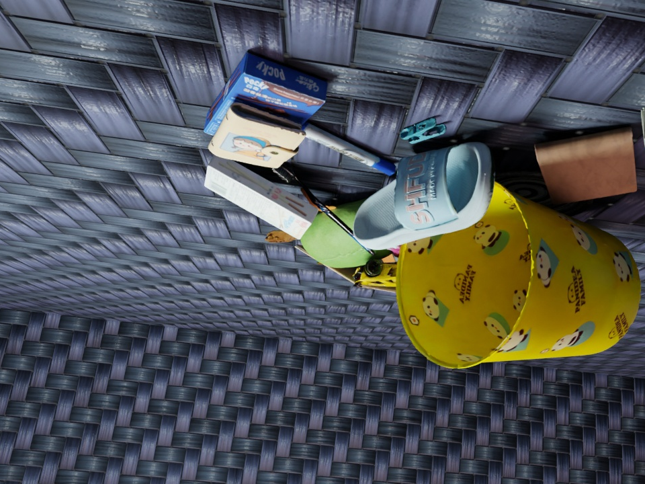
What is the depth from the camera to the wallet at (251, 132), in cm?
67.1
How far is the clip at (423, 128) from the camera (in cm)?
68.5
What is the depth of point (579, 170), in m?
0.688
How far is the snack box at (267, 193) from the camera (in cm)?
85.6
